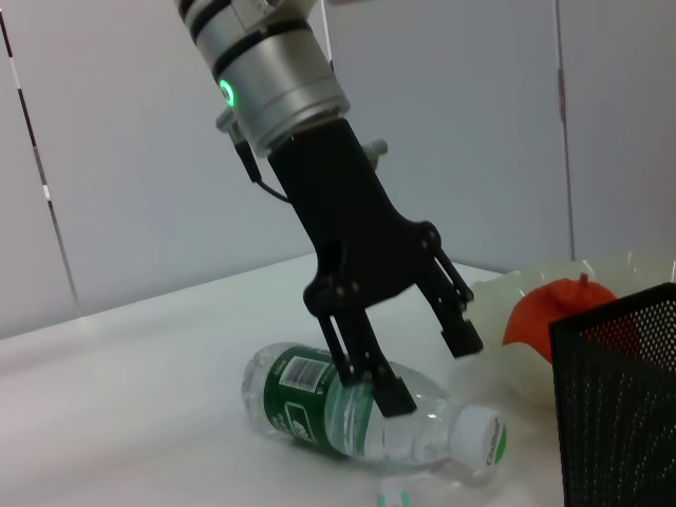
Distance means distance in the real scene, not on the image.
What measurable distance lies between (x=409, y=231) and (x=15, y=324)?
65.6 cm

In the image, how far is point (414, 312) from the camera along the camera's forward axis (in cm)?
63.6

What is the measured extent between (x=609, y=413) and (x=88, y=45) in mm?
731

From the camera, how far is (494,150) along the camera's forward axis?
0.680 m

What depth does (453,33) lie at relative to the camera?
68.7cm

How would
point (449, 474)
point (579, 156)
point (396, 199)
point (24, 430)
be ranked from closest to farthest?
1. point (449, 474)
2. point (24, 430)
3. point (579, 156)
4. point (396, 199)

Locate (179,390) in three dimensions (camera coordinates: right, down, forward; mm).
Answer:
(-138, 113, 536)

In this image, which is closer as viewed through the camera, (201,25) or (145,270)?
(201,25)

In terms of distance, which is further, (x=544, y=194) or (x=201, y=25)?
(x=544, y=194)

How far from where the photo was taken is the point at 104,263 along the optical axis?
823 mm

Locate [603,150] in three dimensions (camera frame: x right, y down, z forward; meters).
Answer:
(0.227, -0.092, 0.565)

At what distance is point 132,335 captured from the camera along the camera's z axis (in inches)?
27.29

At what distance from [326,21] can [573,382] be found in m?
0.737

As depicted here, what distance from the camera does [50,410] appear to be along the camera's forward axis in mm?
535

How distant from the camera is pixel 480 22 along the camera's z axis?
0.651 metres

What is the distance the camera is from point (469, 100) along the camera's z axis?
0.693 meters

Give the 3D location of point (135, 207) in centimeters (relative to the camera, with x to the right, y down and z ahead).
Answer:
(-26.9, -6.1, 82.7)

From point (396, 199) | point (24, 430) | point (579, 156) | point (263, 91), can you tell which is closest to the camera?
point (263, 91)

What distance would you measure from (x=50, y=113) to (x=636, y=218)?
0.651 meters

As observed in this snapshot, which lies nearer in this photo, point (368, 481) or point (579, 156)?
point (368, 481)

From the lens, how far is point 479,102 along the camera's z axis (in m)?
0.682

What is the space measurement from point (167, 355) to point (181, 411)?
5.27 inches

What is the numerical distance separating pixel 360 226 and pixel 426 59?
490mm
